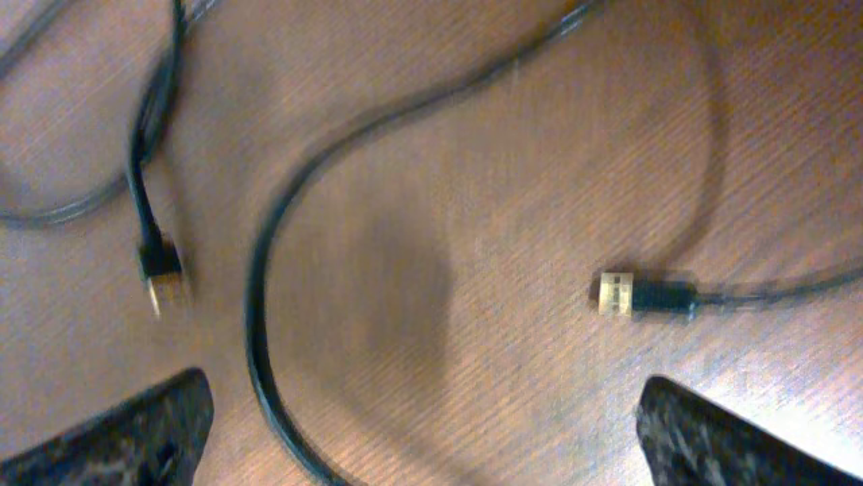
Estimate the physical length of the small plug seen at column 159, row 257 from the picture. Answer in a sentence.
In the real world, the longest dimension of the small plug seen at column 159, row 257 is about 1.1 in.

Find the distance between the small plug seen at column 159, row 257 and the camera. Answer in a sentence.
The camera's distance to the small plug seen at column 159, row 257 comes out to 7.6 in.

